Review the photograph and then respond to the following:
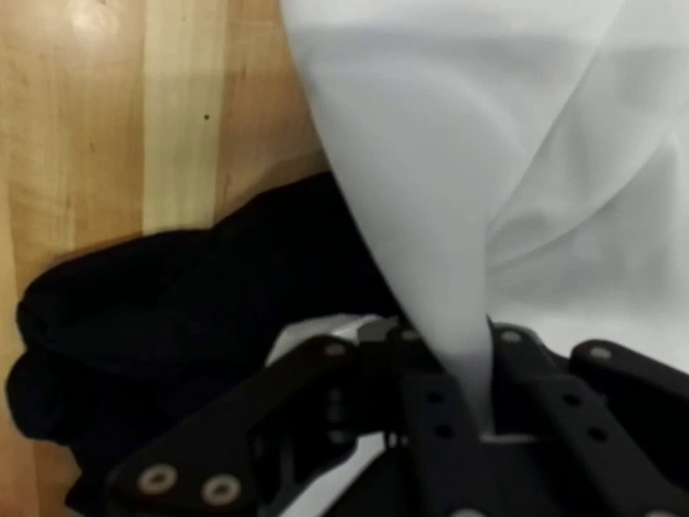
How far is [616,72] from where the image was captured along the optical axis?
0.163 m

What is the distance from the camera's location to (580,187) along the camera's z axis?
0.175 m

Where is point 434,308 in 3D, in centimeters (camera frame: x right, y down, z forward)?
(2.3, 1.3, 13.6)

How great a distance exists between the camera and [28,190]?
196mm

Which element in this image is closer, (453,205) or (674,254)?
(453,205)

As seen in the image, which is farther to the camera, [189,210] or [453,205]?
[189,210]

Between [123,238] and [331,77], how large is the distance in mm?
101

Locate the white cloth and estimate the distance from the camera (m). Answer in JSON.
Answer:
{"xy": [410, 143], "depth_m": 0.155}

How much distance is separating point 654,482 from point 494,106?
0.120 meters

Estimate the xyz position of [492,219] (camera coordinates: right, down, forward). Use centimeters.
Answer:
(4.9, -1.3, 17.4)

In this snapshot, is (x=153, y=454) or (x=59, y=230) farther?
(x=59, y=230)

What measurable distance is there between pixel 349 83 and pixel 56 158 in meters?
0.112

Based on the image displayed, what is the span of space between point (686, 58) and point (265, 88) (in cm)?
12.9

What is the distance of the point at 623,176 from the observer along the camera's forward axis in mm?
173

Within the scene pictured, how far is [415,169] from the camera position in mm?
153

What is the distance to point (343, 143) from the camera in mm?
155

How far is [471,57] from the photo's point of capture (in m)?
0.163

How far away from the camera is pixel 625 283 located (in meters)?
0.185
